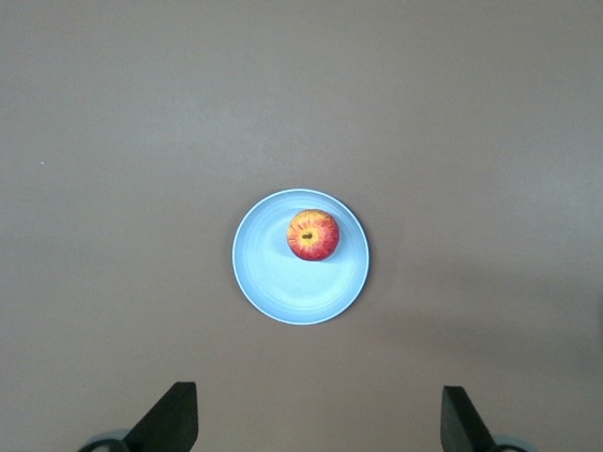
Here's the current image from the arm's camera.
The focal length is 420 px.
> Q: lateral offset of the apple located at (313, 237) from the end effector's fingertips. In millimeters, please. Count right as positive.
-35
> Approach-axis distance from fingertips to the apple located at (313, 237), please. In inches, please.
15.8
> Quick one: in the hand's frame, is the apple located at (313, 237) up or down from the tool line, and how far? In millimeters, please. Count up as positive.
49
